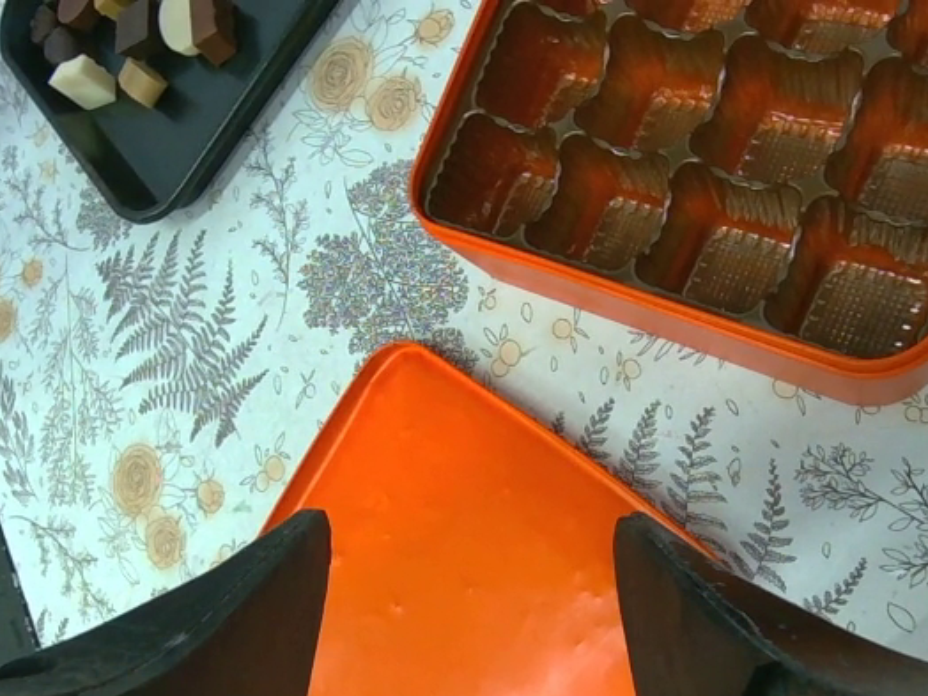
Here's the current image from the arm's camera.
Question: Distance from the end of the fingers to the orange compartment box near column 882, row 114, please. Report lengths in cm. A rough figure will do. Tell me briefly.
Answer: 20 centimetres, roughly.

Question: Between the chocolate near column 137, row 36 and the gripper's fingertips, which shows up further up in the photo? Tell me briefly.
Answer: In the photo, the chocolate near column 137, row 36 appears further up.

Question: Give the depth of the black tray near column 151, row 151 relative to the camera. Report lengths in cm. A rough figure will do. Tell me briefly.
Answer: Looks like 44 centimetres.

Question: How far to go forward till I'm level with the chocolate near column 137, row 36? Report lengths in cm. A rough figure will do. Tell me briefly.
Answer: Roughly 37 centimetres ahead of the tips.

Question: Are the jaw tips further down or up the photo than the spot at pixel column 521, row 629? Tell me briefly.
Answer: The jaw tips are further up in the photo.

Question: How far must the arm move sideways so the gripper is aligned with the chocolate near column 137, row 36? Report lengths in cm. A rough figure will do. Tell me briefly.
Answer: From here, 19 centimetres to the left.

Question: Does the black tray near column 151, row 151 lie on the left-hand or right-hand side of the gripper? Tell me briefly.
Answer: It's left for the black tray near column 151, row 151.

